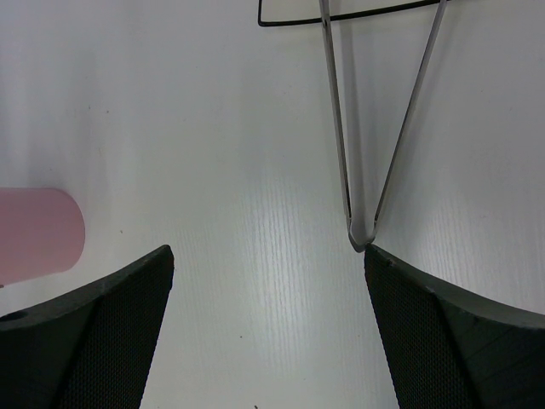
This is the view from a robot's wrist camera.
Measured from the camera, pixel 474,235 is 25.3cm away.
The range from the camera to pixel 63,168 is 40.4cm.
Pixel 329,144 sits 28.9cm from the camera.
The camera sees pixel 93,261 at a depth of 39.2cm.
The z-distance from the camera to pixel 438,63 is 25.7cm.
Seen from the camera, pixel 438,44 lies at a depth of 25.6cm.
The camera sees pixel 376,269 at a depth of 13.1cm.
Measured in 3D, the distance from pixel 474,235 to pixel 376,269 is 16.7cm.
